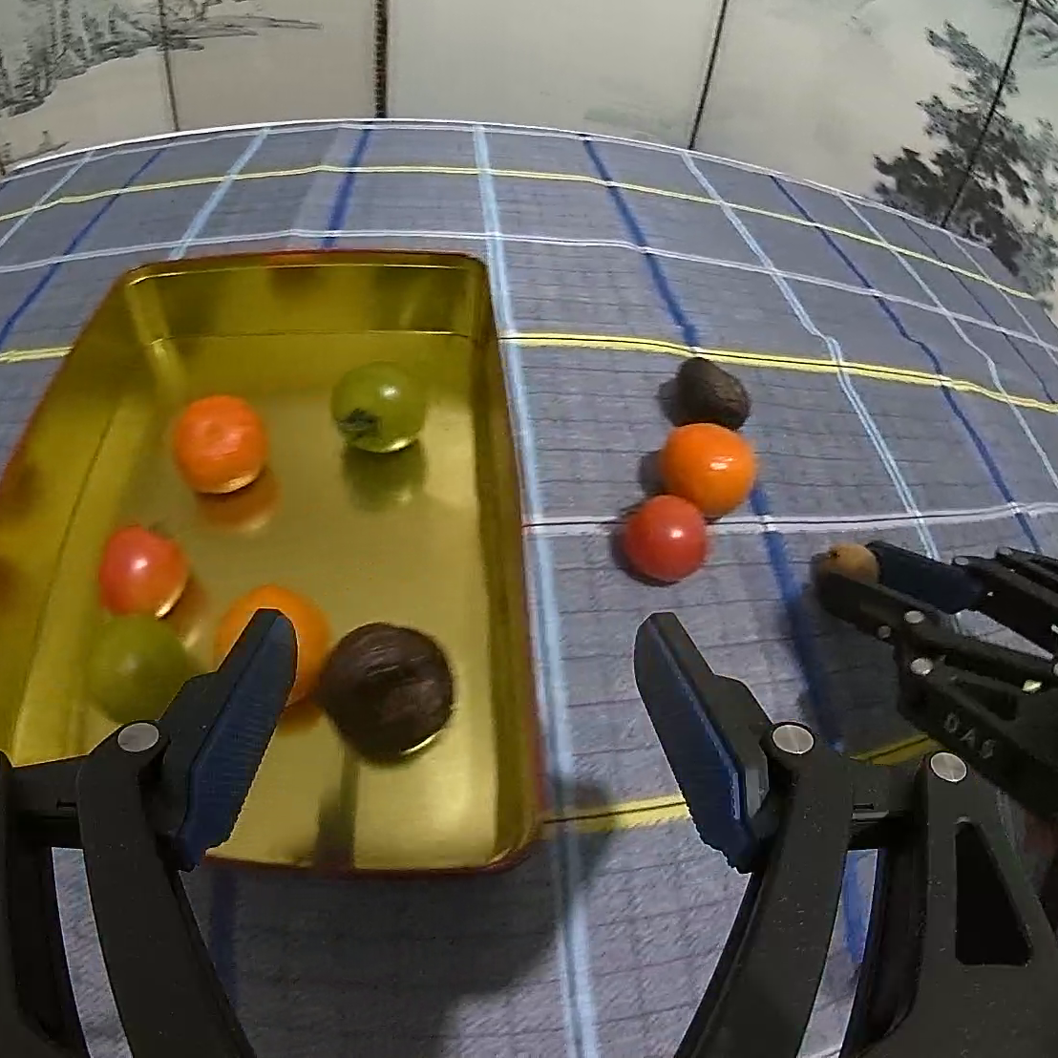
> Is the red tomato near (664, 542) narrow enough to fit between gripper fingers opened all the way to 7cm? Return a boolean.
True
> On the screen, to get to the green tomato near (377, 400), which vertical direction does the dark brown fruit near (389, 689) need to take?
up
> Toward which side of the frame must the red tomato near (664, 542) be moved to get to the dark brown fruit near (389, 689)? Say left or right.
left
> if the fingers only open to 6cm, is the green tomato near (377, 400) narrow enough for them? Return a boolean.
True
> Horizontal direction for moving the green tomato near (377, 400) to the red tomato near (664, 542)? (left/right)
right
